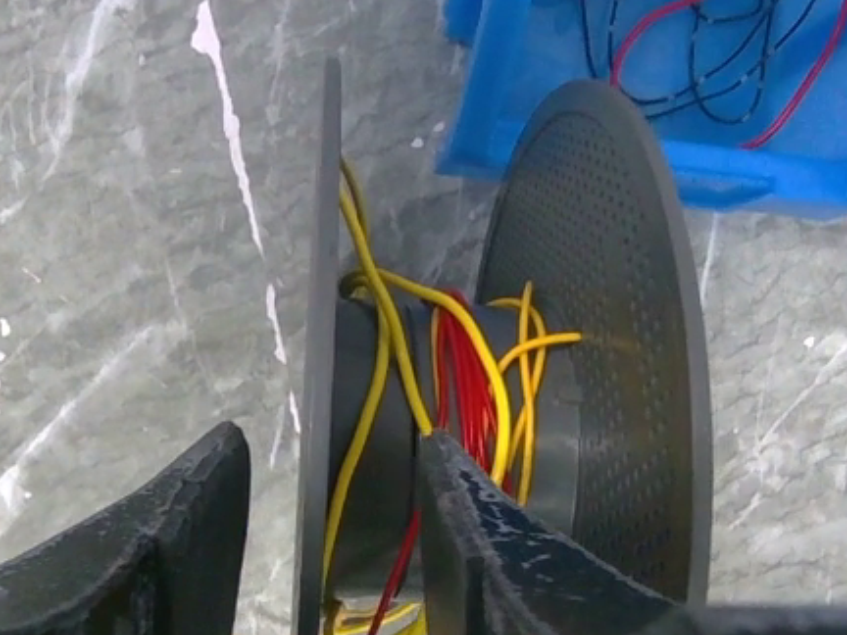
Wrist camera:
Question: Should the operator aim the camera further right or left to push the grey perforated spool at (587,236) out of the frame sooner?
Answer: left

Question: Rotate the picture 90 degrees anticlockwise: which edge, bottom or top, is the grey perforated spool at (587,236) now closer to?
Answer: top

